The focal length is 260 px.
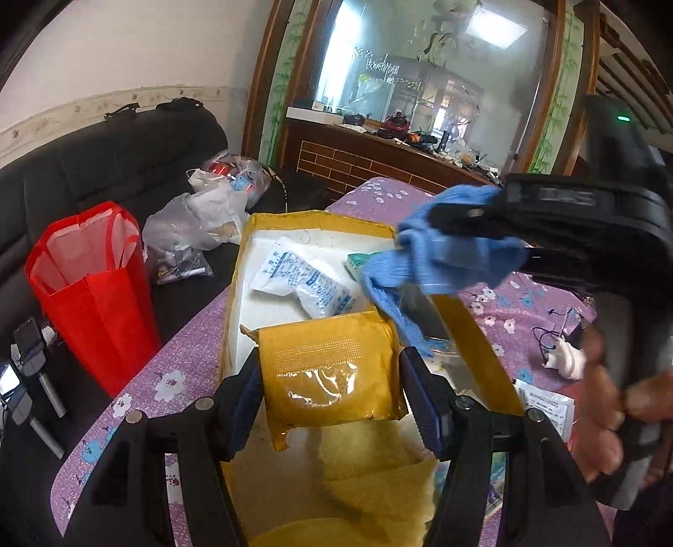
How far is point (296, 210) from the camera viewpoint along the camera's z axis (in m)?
1.06

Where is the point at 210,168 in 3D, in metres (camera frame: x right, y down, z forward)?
(-0.507, -0.467, 0.897)

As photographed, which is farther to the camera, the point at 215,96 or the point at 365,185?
the point at 215,96

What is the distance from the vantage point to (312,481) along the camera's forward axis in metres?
0.12

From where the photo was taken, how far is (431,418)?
67mm

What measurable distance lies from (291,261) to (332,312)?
0.183 feet

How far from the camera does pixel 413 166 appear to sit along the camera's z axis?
3.544 ft

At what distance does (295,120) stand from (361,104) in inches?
14.94

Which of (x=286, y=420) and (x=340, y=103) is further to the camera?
(x=340, y=103)

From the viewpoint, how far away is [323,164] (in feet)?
4.02

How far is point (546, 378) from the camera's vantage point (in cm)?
22.7

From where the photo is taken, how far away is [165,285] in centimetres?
61.4

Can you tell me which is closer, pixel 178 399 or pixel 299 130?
pixel 178 399

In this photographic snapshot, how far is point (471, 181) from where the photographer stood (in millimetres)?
1033

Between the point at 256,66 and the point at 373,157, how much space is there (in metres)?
0.88

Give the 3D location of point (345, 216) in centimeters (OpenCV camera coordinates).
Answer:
(1.2, -7.6, 28.9)

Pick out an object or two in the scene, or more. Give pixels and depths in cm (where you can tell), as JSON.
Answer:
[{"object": "blue towel", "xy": [446, 257], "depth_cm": 13.8}, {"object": "cable", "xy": [536, 330]}, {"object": "yellow cloth", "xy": [370, 480]}, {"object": "black sofa", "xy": [84, 168]}, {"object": "box", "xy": [475, 333], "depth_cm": 19.4}, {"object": "red bag", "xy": [93, 286]}]

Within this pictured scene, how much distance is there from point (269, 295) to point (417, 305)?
12.5 centimetres
